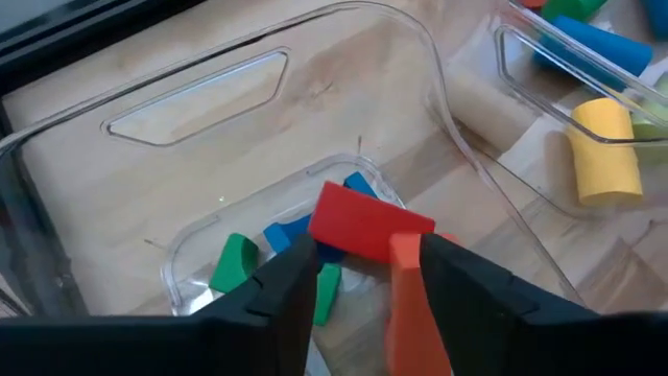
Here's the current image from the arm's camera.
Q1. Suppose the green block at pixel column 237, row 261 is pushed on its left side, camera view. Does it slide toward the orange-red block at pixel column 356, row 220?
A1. Yes.

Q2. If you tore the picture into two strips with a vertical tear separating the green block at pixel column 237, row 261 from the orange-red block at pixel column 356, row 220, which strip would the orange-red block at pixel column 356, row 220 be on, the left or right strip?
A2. Right.

